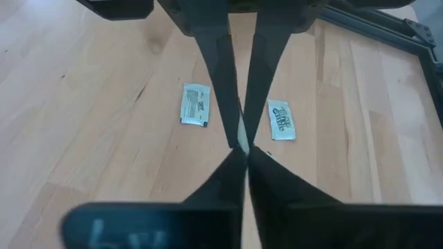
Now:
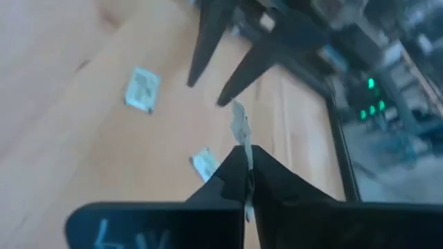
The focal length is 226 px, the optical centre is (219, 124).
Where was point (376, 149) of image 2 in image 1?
out of view
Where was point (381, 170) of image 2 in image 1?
out of view
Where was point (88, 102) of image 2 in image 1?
[150, 129]
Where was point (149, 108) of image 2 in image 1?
[204, 121]
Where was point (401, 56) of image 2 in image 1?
out of view
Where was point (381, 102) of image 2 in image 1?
out of view
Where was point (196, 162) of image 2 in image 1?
hidden
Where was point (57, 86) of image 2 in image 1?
[123, 122]
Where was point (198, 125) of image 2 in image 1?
hidden
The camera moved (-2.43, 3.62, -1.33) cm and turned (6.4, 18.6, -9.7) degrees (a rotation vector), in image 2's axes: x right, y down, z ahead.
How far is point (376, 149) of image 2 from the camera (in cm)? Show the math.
Match in image 1: out of view, so can't triangulate
Estimated depth ~ 292.7 cm
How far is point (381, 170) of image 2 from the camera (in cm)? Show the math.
Match in image 1: out of view, so can't triangulate
Estimated depth ~ 273.8 cm
